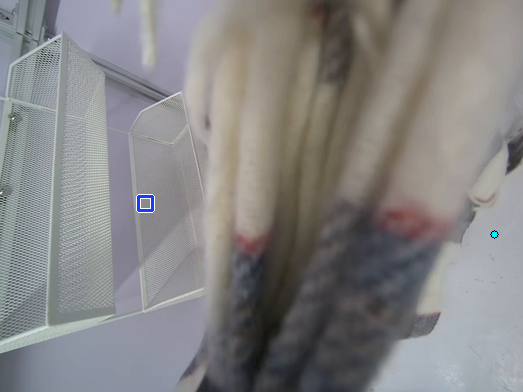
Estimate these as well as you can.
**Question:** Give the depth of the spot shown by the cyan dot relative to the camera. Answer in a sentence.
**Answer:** Measured from the camera, the spot shown by the cyan dot is 269 mm away.

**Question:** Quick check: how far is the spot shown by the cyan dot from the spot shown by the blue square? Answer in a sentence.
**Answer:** The direct distance between the spot shown by the cyan dot and the spot shown by the blue square works out to 498 mm.

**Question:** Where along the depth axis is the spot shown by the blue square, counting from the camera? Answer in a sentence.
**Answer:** From the lens, the spot shown by the blue square is about 389 mm away.

